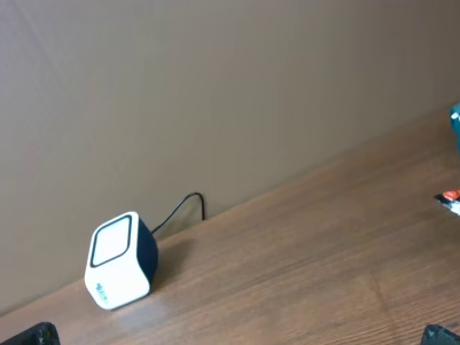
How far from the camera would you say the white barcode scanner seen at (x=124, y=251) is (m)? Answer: About 0.526 meters.
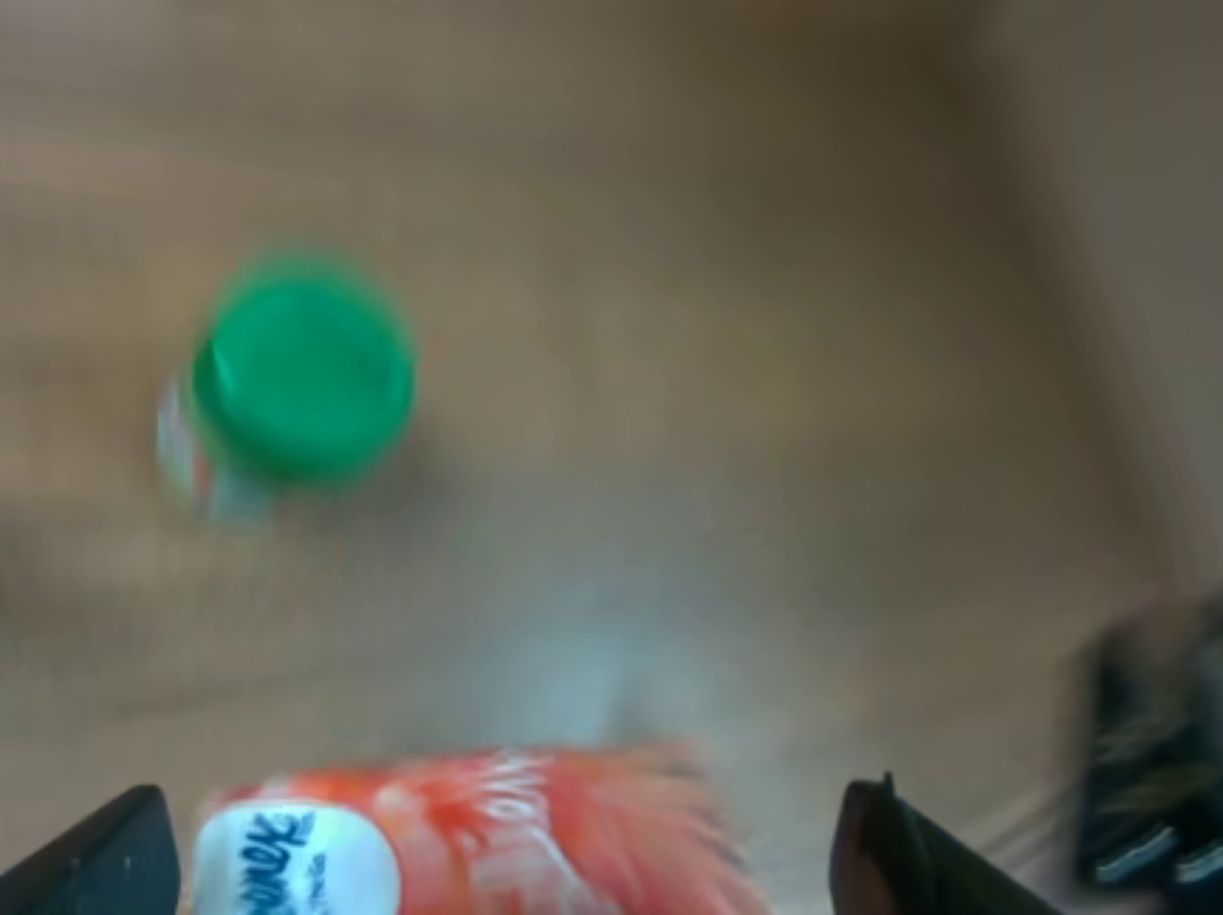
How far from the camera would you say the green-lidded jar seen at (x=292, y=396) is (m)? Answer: About 0.284 meters.
